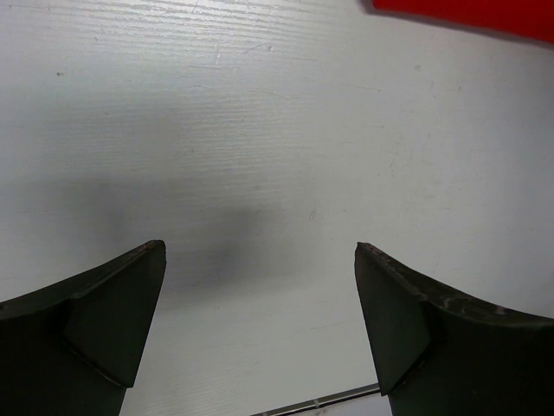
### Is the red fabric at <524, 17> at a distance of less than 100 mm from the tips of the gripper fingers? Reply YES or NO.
NO

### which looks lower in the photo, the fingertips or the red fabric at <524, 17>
the fingertips

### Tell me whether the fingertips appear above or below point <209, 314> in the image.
above

